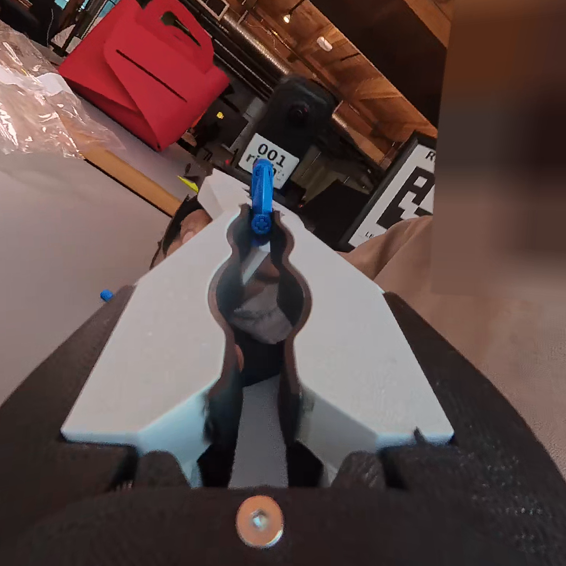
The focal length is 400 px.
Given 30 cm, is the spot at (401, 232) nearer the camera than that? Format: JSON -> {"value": false}
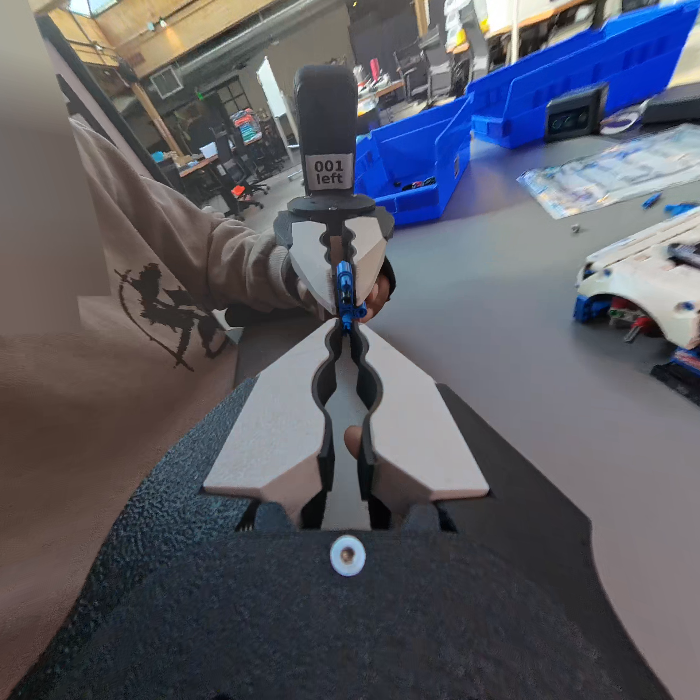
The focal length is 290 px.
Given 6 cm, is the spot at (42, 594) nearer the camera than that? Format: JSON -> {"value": false}
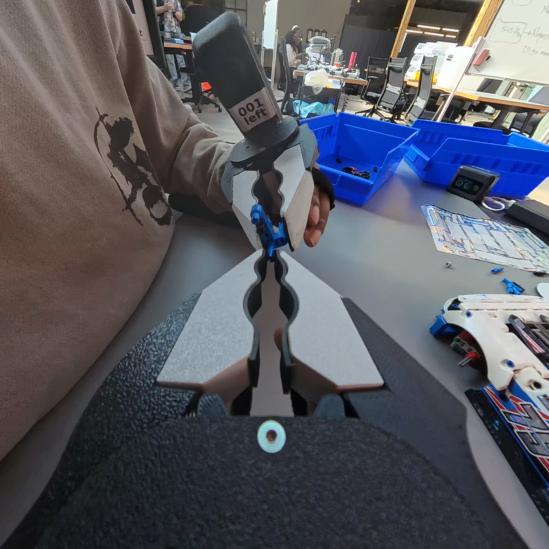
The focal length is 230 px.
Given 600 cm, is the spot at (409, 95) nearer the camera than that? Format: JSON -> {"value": true}
